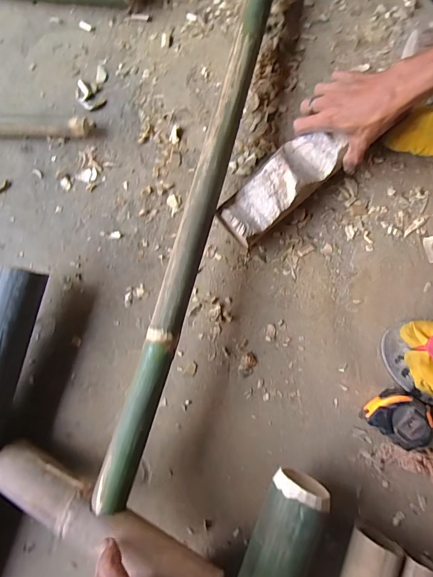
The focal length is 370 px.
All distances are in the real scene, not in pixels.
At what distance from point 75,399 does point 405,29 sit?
720 millimetres

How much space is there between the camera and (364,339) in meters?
0.50

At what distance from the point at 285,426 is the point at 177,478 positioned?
0.483 ft

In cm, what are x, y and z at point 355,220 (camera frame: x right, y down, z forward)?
(19.5, -9.8, 51.0)

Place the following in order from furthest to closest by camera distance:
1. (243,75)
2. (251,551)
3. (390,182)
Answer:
1. (390,182)
2. (243,75)
3. (251,551)

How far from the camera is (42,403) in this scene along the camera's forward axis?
486mm

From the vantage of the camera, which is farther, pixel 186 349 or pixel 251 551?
pixel 186 349

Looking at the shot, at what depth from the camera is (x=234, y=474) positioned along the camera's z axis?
47.8 centimetres

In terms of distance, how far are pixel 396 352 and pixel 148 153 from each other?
438mm

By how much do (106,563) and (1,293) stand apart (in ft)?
0.95

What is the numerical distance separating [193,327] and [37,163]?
0.34 meters

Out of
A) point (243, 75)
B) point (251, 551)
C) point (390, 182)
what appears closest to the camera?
point (251, 551)

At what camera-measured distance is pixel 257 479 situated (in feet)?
1.56

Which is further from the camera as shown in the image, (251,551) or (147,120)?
(147,120)

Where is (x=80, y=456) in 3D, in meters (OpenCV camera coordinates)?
(-0.167, 0.203, 0.476)

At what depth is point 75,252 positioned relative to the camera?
51.1 cm

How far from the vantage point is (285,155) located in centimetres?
47.7

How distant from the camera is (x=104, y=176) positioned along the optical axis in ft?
1.71

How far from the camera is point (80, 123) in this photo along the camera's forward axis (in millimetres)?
495

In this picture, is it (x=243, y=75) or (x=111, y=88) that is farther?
(x=111, y=88)

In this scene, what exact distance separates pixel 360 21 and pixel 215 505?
0.71 m

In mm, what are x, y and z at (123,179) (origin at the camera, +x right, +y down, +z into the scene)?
(-137, -162, 520)

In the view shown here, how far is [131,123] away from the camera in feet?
1.74
